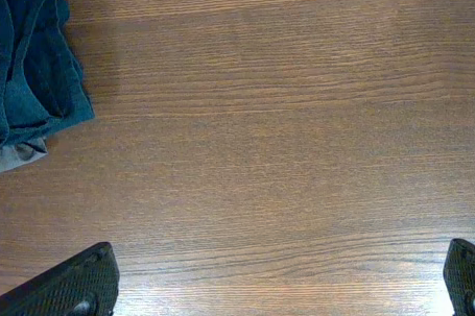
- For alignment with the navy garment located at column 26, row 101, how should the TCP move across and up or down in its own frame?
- left 0.224 meters; down 0.027 meters
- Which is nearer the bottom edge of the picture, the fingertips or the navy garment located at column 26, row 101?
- the fingertips
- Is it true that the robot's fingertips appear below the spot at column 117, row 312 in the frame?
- no
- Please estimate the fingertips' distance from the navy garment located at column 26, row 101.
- 0.306 meters
